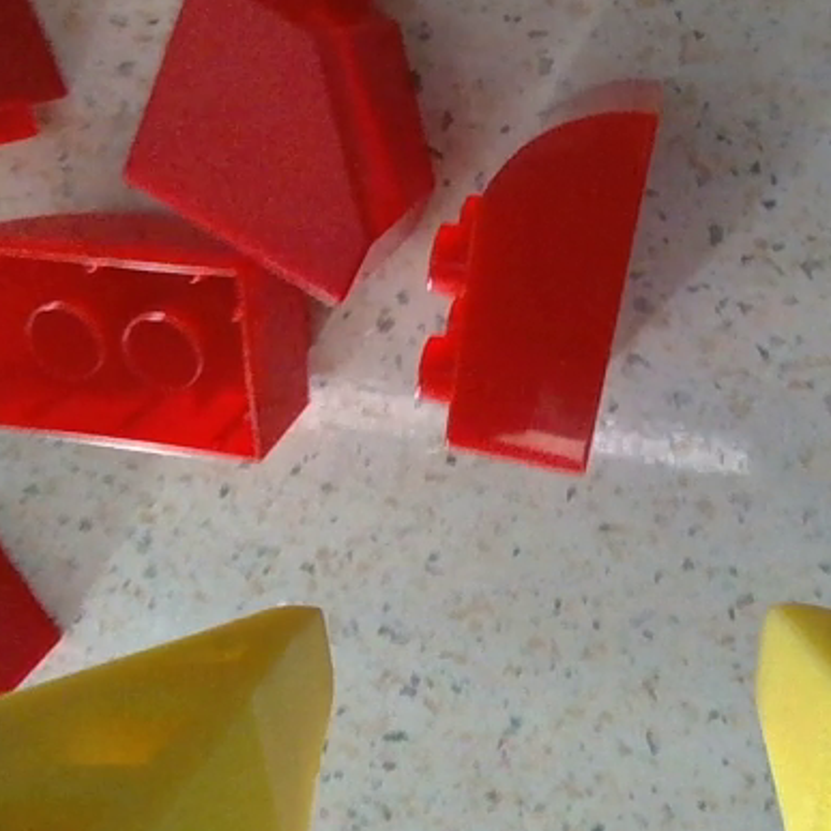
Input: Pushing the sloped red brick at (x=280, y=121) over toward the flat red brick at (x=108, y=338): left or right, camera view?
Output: left
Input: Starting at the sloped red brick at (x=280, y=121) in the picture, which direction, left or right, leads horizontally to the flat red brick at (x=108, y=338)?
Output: left
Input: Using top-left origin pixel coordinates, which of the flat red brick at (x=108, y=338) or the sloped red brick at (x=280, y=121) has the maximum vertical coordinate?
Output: the flat red brick
